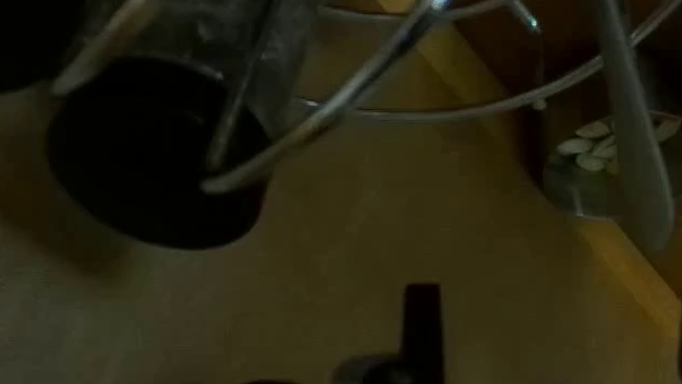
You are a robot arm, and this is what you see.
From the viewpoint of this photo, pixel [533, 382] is 0.36 meters away.
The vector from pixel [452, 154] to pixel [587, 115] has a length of 0.08 meters.
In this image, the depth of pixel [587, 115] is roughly 0.40 meters.
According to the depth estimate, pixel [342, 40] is 0.32 meters from the camera.
